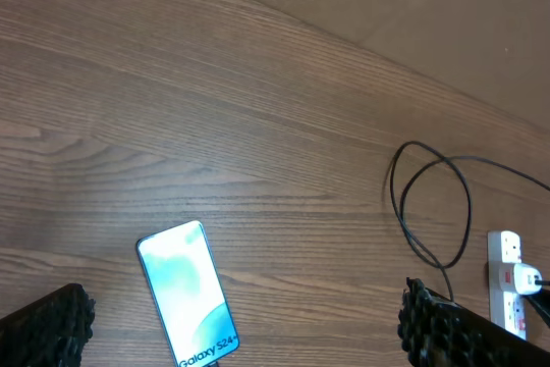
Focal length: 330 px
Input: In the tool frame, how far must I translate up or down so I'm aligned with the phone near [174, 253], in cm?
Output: Down by 16.1 centimetres
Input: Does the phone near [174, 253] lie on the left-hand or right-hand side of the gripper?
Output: Left
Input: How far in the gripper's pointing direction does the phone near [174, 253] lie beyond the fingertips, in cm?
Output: 22.8 centimetres
